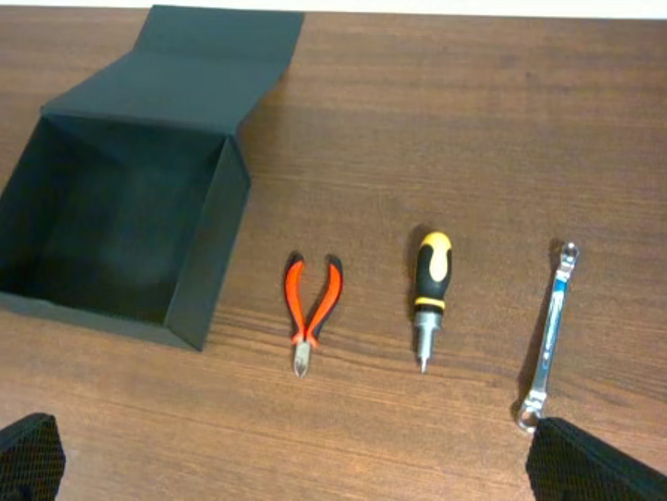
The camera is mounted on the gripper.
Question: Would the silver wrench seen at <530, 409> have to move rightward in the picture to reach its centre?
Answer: no

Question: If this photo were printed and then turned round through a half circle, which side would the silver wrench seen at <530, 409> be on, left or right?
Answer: left

